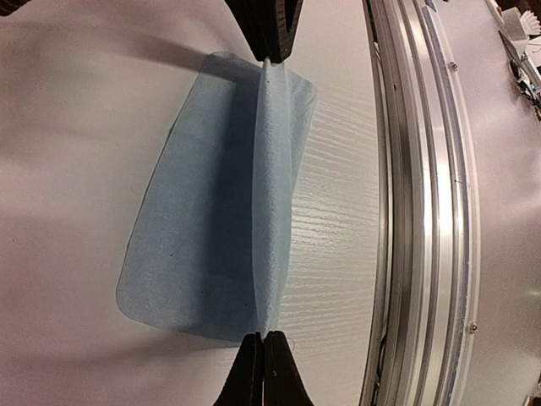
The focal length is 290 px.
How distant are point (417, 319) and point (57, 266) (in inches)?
8.15

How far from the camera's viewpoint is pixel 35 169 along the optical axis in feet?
0.33

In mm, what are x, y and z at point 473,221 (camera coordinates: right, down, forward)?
(178, 20, 197)

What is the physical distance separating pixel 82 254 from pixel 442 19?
411mm

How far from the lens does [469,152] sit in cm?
21.0

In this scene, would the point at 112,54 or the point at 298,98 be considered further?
the point at 298,98

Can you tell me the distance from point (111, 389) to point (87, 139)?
114 millimetres

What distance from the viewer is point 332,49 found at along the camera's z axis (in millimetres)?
178

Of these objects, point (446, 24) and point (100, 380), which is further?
point (446, 24)

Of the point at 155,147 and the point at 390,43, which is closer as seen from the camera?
the point at 155,147

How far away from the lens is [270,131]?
4.61 inches

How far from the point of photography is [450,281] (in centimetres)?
17.7

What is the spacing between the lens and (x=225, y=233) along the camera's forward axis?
13.1 cm

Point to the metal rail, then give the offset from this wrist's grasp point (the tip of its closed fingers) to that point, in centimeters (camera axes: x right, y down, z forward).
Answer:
(423, 204), offset (10.9, -4.8, 8.3)

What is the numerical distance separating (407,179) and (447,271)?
0.08 metres

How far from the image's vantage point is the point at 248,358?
76 millimetres

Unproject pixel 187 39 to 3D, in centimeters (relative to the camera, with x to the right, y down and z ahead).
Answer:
(-4.1, -8.6, 13.7)

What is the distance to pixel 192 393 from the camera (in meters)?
0.11
